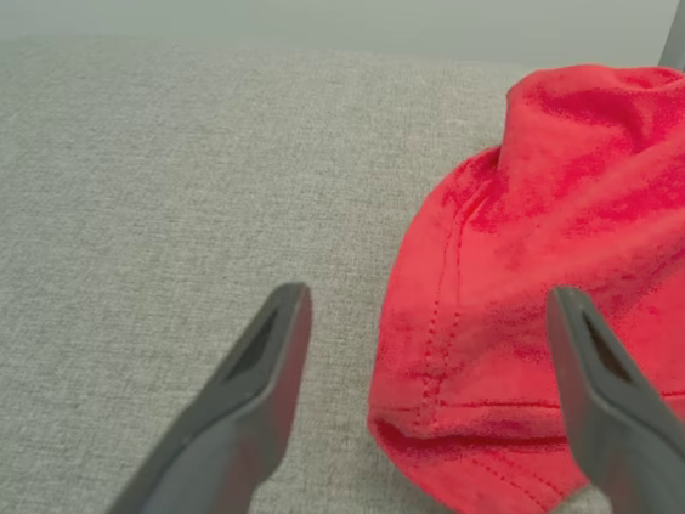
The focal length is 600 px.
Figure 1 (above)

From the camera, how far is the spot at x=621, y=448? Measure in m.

0.072 m

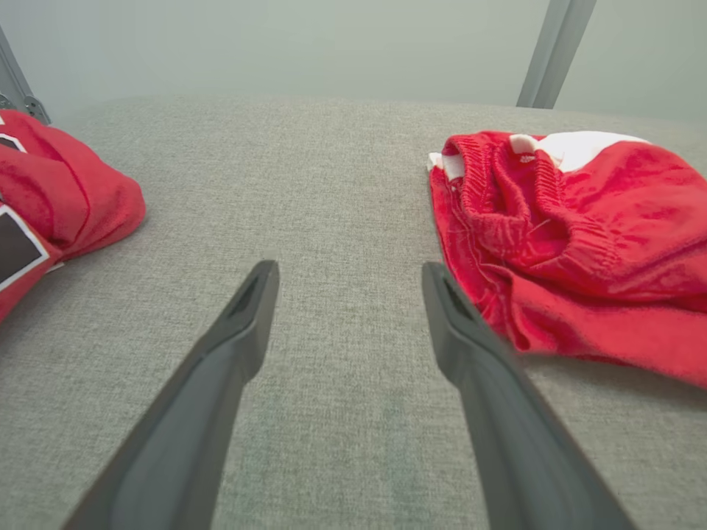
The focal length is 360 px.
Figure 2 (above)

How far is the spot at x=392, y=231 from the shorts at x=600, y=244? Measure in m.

0.101 m

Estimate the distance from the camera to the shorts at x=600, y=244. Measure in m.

0.141 m

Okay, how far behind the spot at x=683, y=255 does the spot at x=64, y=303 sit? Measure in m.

0.022 m

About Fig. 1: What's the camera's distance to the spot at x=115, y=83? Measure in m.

0.339 m

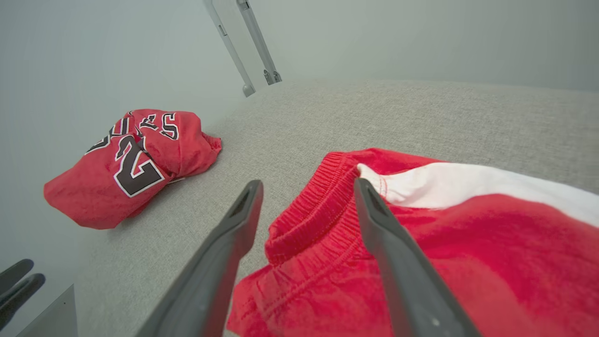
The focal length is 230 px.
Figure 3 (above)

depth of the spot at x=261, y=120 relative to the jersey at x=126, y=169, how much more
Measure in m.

0.097 m

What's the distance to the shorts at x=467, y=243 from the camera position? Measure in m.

0.110 m

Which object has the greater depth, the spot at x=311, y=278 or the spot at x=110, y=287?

The spot at x=110, y=287

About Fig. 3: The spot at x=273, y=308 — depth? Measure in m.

0.105 m

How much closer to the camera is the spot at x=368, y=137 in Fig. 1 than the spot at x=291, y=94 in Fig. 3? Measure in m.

0.117 m

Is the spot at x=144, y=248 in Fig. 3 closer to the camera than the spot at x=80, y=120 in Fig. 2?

Yep

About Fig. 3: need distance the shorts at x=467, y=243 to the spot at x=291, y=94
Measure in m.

0.349 m

